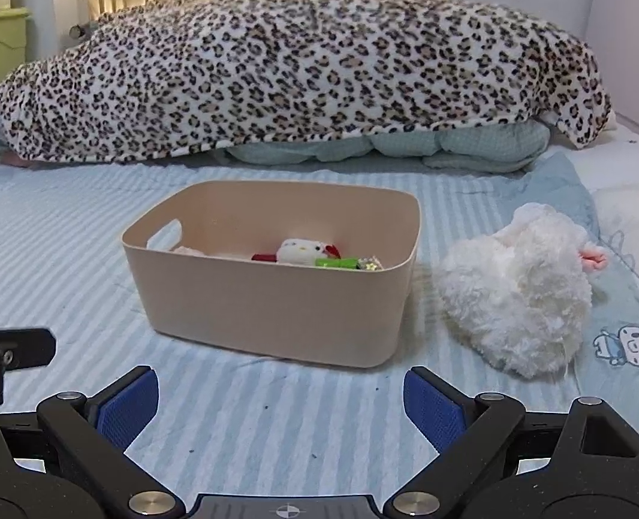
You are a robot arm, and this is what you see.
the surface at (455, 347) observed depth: 44 centimeters
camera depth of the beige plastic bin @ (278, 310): 39 centimeters
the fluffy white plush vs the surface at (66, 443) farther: the fluffy white plush
